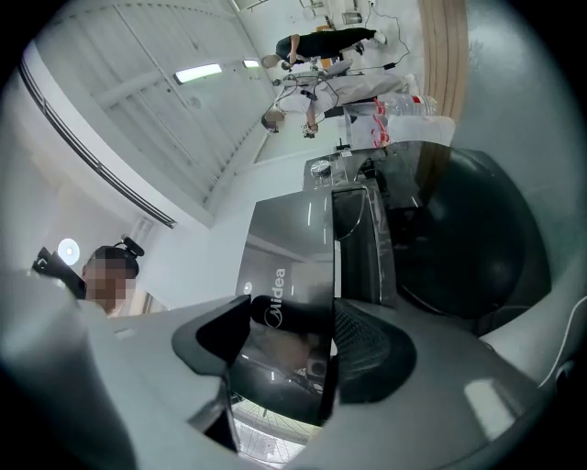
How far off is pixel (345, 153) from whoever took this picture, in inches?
The camera is 15.7in from pixel (345, 153).
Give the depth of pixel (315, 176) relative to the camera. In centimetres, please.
I'd estimate 38.8cm.
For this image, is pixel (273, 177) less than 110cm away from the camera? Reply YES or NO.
NO
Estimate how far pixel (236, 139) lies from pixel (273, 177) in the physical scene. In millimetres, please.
roughly 1657mm
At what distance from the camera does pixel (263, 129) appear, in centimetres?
It's about 305.9cm away.
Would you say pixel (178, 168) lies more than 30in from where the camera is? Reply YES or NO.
YES
